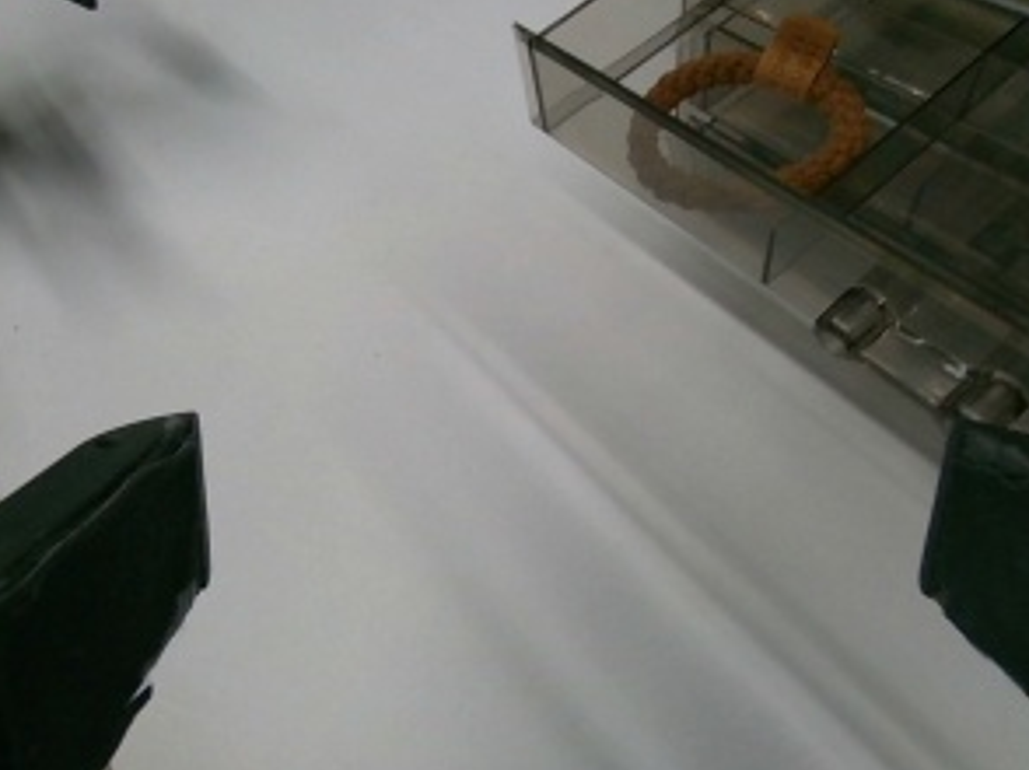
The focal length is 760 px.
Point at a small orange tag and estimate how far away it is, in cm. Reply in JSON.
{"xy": [799, 57], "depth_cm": 18.0}
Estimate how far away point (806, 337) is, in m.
0.233
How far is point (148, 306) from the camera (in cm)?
29.6
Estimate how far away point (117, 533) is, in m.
0.068
